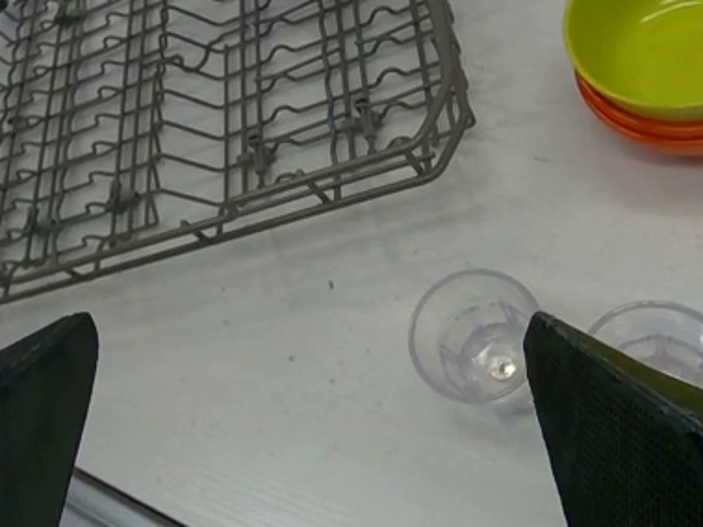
Input: Depth check: which is nearer the camera, point [403, 292] or point [670, 418]?
Output: point [670, 418]
Input: Please give distance of point [661, 516] from point [195, 45]. In cm, please. Digits only.
Output: 56.7
Input: Camera-to-point [293, 242] range in cm? Digits only.
Output: 48.7
Input: Is point [468, 162] more distant from the camera than 30 cm? True or false?
Output: True
Input: What's the 3D distance point [403, 292] to point [293, 242] in cm? Digits only.
Output: 8.8
